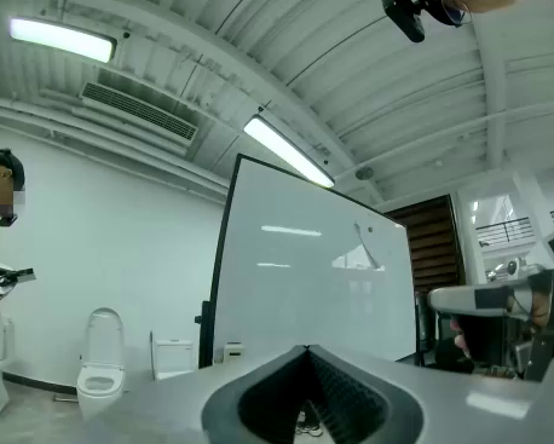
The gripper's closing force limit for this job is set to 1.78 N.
Q1. How far from the camera would you say pixel x=154, y=202 is?
A1. 202 centimeters.

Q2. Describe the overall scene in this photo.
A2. This is a wide-angle view of an indoor space with pale walls, an exposed ceiling with pipes and beams, and bright strip lights. A large glossy board stands in the middle beyond a smooth table surface, with white toilets against the wall to the left. Dark gripper fingers show at the bottom edge, and parts of other equipment are visible at the sides.

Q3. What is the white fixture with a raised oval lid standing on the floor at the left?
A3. It is a toilet.

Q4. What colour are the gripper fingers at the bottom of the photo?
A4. Black

Q5. Find the distance between pixel x=440, y=133 and the whiteboard at x=319, y=278.
A5. 183 centimeters.

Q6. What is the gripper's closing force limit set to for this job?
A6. The closing force limit is set to 1.78 N.

